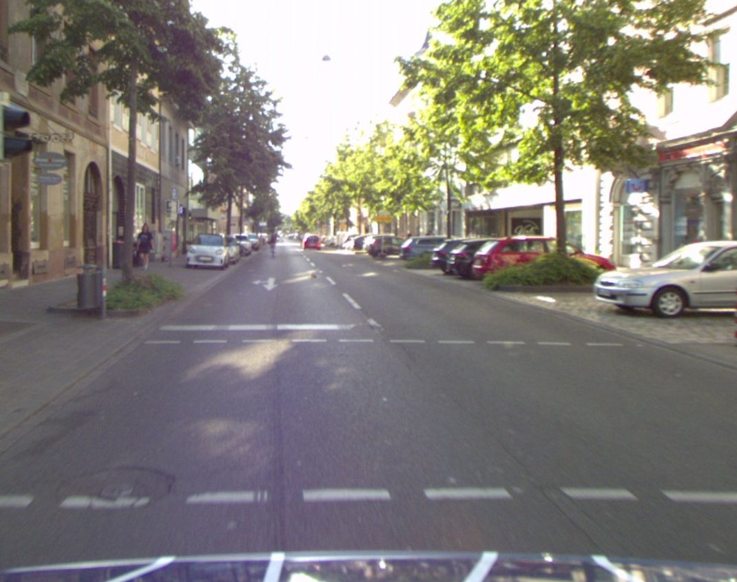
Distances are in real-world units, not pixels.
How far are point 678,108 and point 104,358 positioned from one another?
20.0 m

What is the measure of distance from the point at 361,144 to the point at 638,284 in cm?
5192

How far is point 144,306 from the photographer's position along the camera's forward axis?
11.3m

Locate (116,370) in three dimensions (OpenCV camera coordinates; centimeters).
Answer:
(-323, 101, 764)

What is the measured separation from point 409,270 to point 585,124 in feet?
44.2

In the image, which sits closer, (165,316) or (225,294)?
(165,316)

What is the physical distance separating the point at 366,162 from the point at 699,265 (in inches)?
1663

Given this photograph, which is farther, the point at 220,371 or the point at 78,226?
the point at 78,226

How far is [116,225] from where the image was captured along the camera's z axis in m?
24.0

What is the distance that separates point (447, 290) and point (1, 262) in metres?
12.1

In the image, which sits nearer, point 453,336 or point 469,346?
point 469,346

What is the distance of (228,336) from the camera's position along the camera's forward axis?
32.7 ft

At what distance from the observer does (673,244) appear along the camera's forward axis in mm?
22570

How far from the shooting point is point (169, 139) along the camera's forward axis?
33664 mm

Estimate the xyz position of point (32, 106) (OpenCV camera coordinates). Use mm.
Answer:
(-8456, -4575, 14273)

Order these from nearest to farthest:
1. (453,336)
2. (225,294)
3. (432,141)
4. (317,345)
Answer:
(317,345), (453,336), (225,294), (432,141)

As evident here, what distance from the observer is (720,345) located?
9685 mm

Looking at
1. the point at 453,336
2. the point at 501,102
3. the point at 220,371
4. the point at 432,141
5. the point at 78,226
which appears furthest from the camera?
the point at 432,141

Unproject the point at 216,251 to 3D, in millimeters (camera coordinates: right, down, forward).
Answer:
(-6662, -1699, 26070)

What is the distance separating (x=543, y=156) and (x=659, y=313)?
249 inches

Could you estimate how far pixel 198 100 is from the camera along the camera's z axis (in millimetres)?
12859

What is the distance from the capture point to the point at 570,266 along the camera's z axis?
1777 cm

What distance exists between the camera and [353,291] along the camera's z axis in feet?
58.6
